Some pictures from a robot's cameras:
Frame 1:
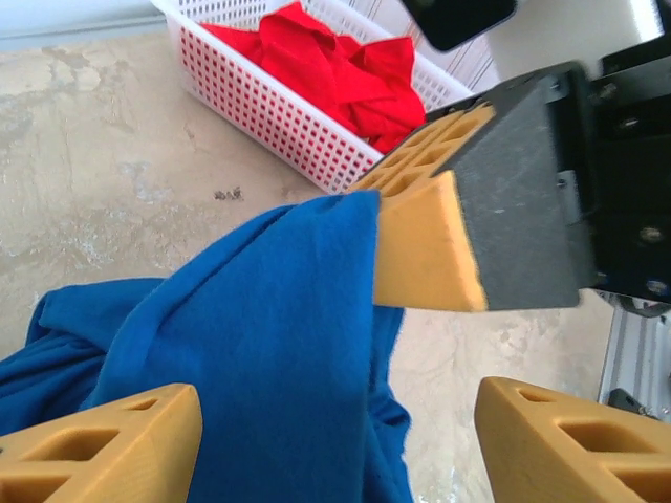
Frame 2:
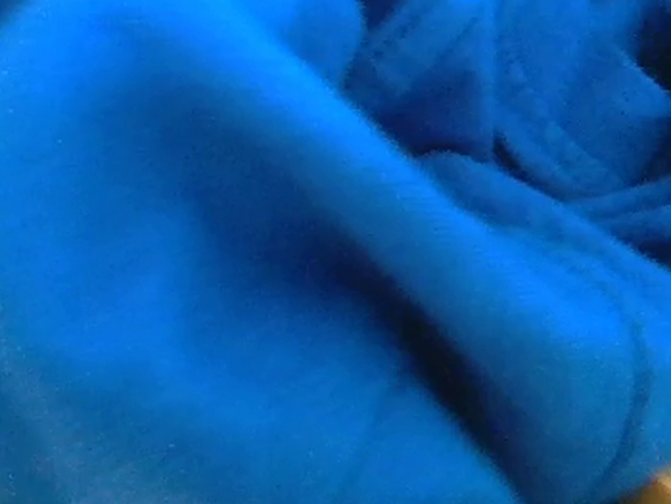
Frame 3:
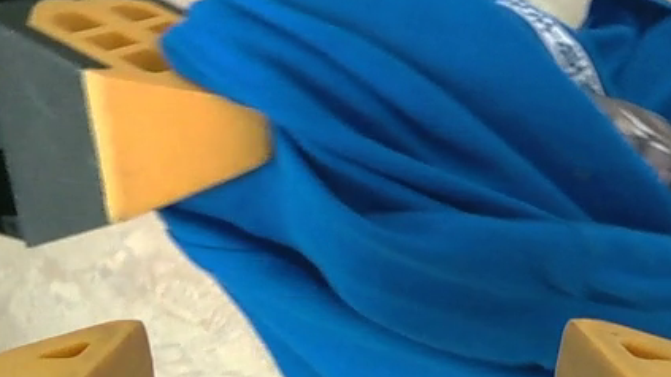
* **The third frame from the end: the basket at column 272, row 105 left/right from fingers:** Left 6.2 cm.
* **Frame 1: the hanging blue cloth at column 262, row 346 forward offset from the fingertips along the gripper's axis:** 1.1 cm.
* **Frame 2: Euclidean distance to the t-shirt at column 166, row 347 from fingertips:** 3.3 cm.
